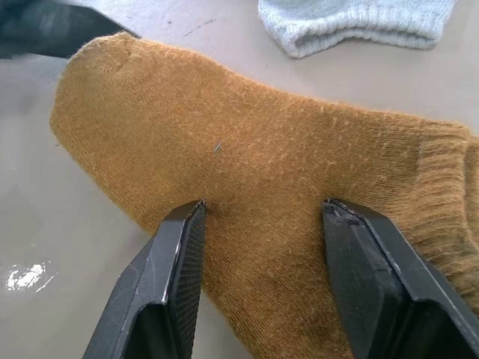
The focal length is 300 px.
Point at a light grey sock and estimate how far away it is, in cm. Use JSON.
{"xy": [307, 26], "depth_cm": 13.2}
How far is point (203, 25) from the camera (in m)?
0.17
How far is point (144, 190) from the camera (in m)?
0.11
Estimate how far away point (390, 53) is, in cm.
12.9
